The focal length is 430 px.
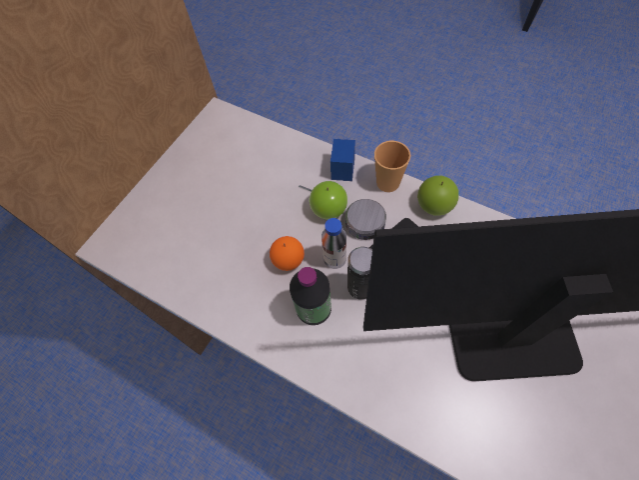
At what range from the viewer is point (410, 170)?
83.13 inches

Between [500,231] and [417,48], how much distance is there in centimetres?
238.2

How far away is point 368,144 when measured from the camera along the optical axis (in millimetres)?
2200

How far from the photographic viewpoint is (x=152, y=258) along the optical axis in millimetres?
915

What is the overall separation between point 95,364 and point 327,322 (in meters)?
1.356

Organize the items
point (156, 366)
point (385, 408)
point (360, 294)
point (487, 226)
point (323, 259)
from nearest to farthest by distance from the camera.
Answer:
point (487, 226) → point (385, 408) → point (360, 294) → point (323, 259) → point (156, 366)

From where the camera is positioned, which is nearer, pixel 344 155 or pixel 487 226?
pixel 487 226

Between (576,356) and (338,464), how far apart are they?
3.443 ft

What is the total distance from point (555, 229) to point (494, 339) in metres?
0.409

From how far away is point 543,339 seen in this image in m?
0.783

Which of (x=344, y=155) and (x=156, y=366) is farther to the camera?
(x=156, y=366)

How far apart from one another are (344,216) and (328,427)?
3.267 ft

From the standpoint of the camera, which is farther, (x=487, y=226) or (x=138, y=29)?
(x=138, y=29)

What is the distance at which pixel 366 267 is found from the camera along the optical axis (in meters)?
0.733

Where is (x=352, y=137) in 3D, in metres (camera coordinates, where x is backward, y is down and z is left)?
(-2.227, -0.530, -0.173)

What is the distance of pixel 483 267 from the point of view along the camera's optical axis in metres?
0.513

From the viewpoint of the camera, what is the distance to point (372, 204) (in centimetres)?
90.6

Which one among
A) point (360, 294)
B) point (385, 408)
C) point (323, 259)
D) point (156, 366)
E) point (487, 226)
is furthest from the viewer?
point (156, 366)

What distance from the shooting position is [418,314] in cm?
66.4

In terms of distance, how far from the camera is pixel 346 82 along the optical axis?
2.412m

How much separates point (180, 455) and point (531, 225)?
158.2 centimetres

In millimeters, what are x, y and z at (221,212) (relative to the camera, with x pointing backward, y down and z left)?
(-959, -61, 219)

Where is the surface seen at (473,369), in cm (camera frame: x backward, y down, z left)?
(-76.6, 23.0, -27.4)
